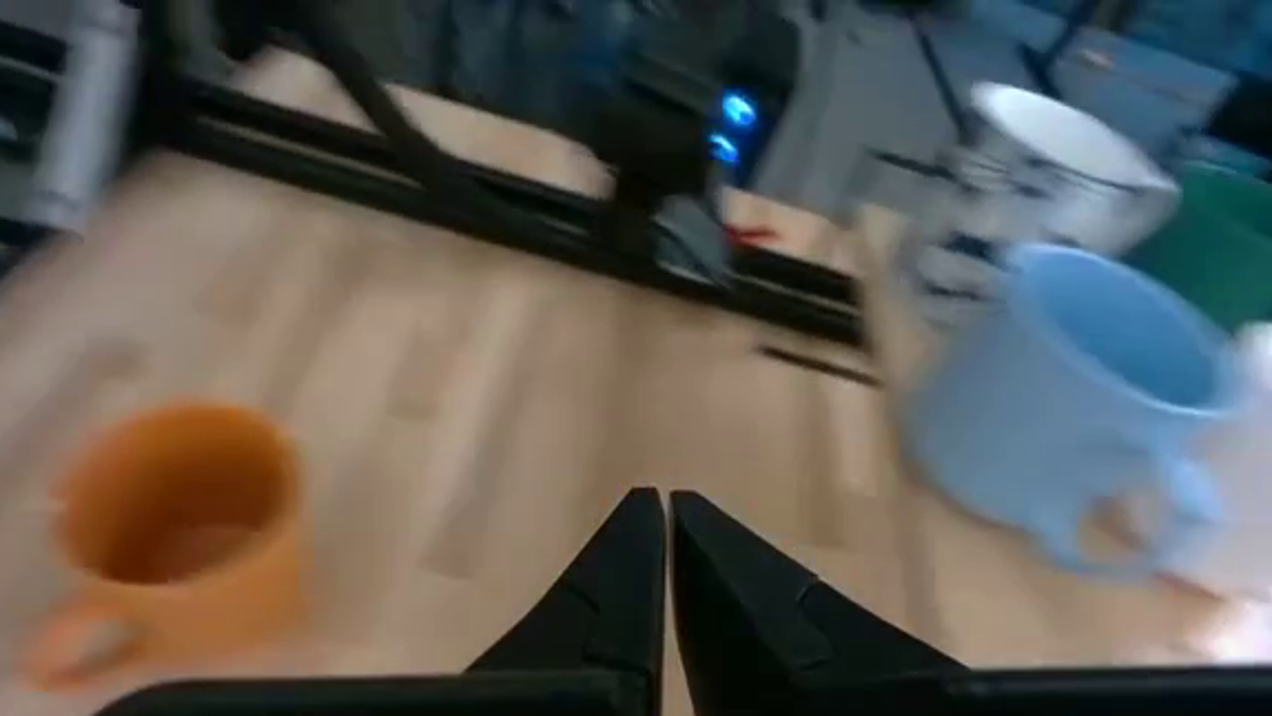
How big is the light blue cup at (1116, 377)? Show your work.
Actual span: about 10.8 cm
Endpoints: (1018, 526), (1172, 295)
Span in the image = sqrt((1172 - 1018)^2 + (526 - 295)^2) = 278 px
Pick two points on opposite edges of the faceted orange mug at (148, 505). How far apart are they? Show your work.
Actual span: about 10.1 cm
Endpoints: (130, 419), (181, 660)
Span in the image = sqrt((181 - 130)^2 + (660 - 419)^2) = 246 px
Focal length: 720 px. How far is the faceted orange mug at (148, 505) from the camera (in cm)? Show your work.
Depth = focal length * actual span / span in the image = 720 * 10.1 / 246 = 29.6 cm
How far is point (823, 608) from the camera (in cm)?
7.0
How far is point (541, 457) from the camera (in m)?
0.446
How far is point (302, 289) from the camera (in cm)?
48.6
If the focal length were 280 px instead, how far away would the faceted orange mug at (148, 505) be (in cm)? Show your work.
Depth = focal length * actual span / span in the image = 280 * 10.1 / 246 = 11.5 cm
